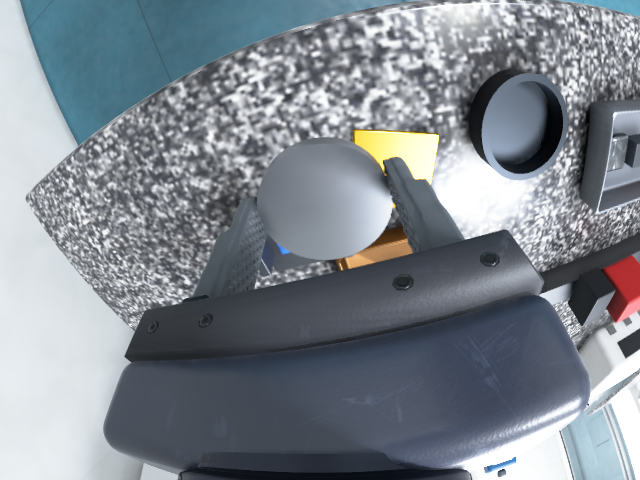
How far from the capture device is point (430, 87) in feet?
0.793

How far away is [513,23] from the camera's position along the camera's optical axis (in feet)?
0.617

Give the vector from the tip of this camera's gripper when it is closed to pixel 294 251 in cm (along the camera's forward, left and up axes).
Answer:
(1.2, 1.6, -3.2)

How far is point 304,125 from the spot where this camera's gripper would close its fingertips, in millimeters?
146

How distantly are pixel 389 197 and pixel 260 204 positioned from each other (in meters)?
0.066

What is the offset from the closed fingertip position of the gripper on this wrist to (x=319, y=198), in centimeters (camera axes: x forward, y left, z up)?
(-0.9, 0.2, -0.4)

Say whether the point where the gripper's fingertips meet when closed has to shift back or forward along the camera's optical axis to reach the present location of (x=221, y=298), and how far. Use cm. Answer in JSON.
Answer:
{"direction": "back", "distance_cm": 7.8}

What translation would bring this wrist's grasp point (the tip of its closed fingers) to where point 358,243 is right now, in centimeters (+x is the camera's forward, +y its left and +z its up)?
(0.8, -2.0, -2.7)

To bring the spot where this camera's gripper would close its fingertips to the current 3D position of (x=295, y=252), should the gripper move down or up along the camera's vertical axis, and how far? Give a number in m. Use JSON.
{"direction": "down", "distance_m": 0.032}

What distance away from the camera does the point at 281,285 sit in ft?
0.238

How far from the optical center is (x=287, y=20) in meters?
0.878

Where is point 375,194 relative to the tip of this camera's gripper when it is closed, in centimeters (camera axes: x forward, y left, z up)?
(-1.1, -2.7, -0.2)

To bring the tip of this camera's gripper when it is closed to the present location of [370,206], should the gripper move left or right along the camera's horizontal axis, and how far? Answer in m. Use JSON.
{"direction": "right", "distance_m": 0.025}

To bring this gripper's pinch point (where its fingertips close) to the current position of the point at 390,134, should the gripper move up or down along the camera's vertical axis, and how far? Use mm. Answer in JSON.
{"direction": "up", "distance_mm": 79}

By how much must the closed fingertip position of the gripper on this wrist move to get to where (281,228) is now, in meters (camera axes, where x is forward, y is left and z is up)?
(0.002, 0.022, -0.019)

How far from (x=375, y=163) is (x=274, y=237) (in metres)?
0.068

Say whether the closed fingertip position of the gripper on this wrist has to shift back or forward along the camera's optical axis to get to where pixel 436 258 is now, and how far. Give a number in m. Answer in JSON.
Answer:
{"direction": "back", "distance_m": 0.091}

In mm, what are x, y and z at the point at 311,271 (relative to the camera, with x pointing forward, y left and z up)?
(389, 11, -42)

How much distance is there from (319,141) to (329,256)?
6.8 centimetres

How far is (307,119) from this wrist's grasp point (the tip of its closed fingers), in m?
0.145
